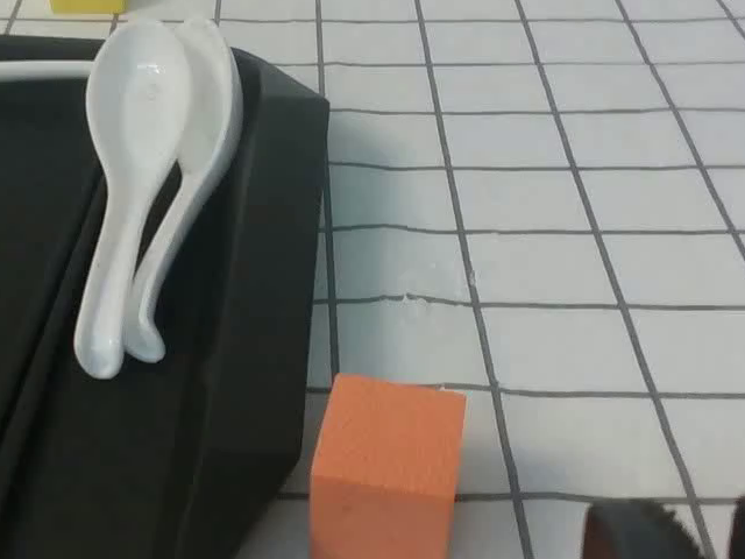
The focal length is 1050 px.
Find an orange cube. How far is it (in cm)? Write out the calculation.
Pixel: (385, 476)
Edge pixels: (311, 467), (455, 489)
Size in the image = √((455 − 311)² + (489 − 467)²) = 146 px
True size ≈ 3.5 cm
Depth = focal length × true size ÷ size in the image = 1050 × 3.5 ÷ 146 = 25.2 cm
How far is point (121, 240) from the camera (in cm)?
34.4
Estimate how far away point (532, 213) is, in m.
0.396
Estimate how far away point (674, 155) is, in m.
0.423
